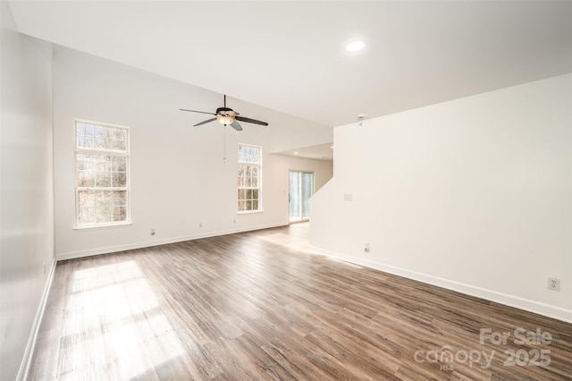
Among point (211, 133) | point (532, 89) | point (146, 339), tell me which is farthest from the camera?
point (211, 133)

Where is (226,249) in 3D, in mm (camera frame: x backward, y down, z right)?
(-5074, 1323, -1343)

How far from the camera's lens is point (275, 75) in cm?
241

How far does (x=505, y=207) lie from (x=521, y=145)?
0.73m

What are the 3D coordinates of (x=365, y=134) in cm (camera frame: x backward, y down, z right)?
(-394, -98, 139)

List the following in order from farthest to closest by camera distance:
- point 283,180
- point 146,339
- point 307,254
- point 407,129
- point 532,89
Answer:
point 283,180, point 307,254, point 407,129, point 532,89, point 146,339

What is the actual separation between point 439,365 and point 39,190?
4304mm

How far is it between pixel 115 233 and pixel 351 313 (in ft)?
16.3

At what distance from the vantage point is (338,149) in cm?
435

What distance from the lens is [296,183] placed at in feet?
29.8

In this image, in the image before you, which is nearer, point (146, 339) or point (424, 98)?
point (146, 339)

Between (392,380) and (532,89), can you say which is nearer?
(392,380)

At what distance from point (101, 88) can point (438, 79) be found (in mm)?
5912

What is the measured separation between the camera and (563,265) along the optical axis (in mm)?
2387

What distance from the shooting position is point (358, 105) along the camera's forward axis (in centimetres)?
322

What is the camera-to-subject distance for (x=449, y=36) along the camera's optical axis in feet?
5.76

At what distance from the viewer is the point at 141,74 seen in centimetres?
495

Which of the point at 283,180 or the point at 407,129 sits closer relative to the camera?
the point at 407,129

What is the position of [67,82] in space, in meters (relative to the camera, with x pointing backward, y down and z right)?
(-4.25, -2.04, -4.14)

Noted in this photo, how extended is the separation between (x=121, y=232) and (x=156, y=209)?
0.82 metres

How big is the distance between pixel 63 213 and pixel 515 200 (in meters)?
7.08

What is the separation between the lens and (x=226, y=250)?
194 inches

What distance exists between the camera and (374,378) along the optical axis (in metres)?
1.64
